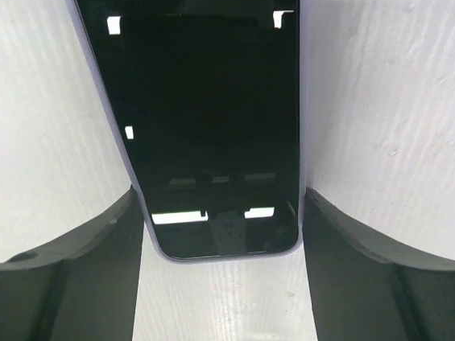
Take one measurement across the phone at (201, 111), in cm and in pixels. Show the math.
Physical size ≈ 6.7 cm
Opposite edges: (107, 111), (298, 111)
Apparent size = 298 − 107 = 191 px
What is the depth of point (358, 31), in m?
0.107
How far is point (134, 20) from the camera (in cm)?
9.3
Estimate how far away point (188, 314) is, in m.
0.210
